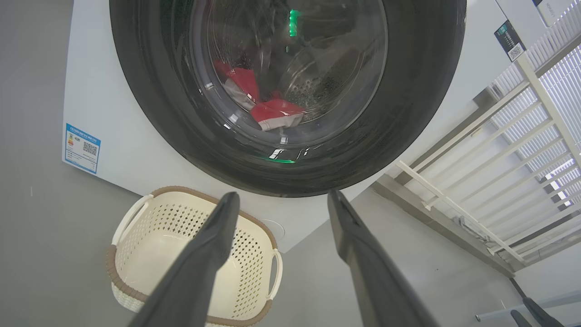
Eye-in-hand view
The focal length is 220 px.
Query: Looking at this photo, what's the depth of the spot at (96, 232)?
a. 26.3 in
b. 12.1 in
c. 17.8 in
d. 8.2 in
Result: c
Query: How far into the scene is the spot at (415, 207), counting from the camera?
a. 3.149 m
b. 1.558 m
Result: b
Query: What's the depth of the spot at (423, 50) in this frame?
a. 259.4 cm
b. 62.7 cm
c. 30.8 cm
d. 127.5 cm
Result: c
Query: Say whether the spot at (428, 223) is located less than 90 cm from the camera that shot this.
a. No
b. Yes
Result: a
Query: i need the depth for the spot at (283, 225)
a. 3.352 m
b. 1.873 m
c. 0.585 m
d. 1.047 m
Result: c
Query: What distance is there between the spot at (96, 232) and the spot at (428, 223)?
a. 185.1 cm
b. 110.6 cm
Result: a
